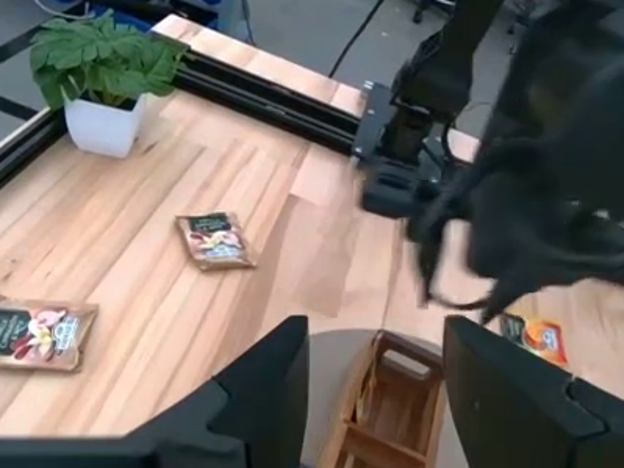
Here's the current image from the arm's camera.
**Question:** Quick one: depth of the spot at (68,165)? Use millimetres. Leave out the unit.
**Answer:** 531

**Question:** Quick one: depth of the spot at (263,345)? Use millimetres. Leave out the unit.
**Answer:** 89

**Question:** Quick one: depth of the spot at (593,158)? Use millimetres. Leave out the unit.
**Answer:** 203

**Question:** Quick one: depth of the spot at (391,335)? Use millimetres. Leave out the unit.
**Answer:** 409

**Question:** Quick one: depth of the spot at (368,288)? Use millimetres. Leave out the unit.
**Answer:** 529

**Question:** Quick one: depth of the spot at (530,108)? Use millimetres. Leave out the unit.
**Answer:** 231

